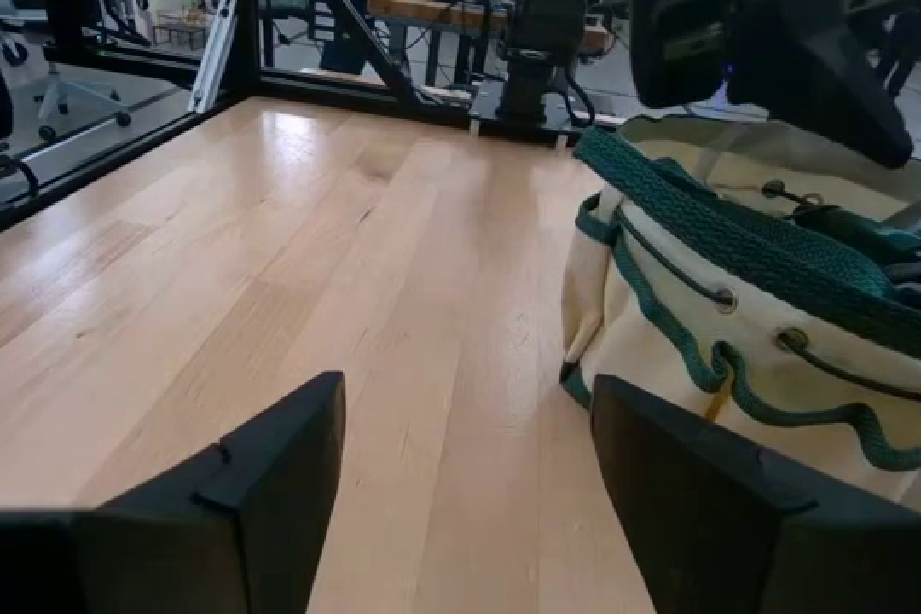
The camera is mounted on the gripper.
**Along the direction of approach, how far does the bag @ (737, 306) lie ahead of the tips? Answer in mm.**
73

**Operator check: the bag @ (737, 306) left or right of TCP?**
right

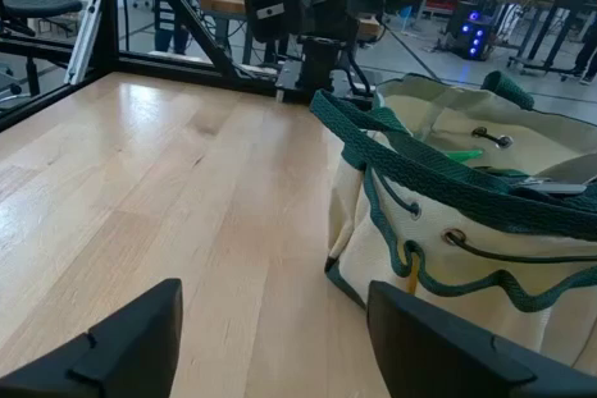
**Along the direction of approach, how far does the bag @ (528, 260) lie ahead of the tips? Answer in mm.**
62

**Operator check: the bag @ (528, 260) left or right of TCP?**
right

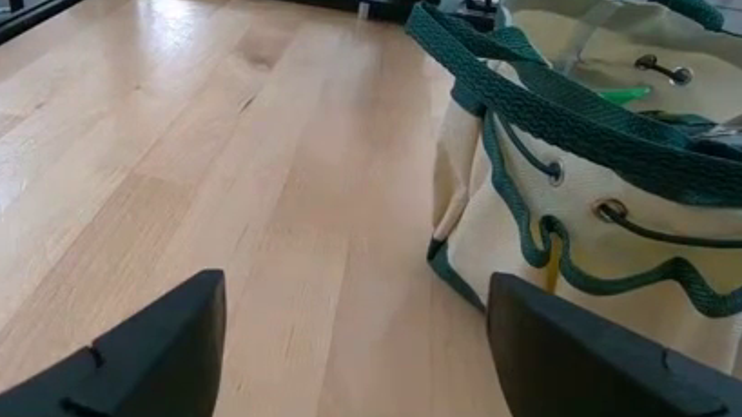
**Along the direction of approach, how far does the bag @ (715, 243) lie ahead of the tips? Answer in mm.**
52

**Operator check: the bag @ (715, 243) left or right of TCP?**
right

